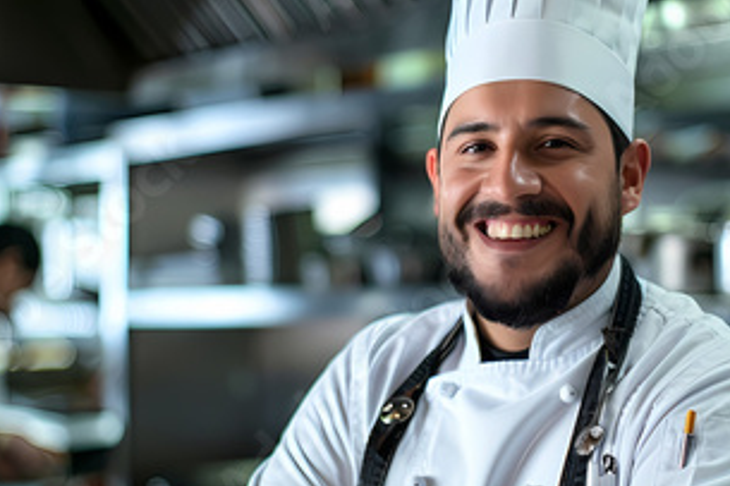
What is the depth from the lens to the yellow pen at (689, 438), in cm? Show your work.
Edge pixels: (692, 410), (684, 468)
Real span parallel to the image plane ~ 7.3 cm
Span in the image = sqrt((692 - 684)**2 + (468 - 410)**2) = 59 px
Focal length ~ 1290 px
Depth = focal length * real span / span in the image = 1290 * 7.3 / 59 = 159.6 cm
